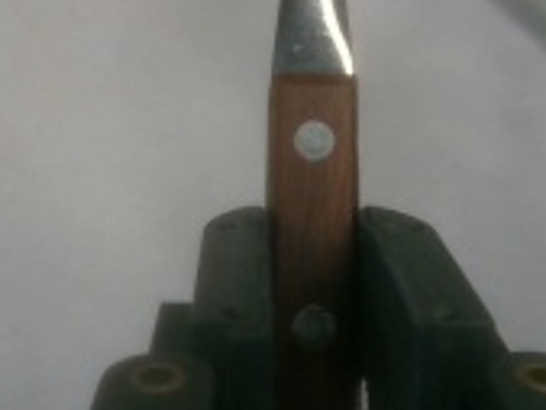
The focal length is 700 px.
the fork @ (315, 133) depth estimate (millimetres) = 88
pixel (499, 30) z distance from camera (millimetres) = 183
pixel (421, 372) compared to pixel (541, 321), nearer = pixel (421, 372)
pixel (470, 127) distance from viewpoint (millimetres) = 178
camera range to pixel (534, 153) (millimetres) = 176
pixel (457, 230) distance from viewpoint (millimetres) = 172
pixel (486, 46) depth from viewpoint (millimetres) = 182
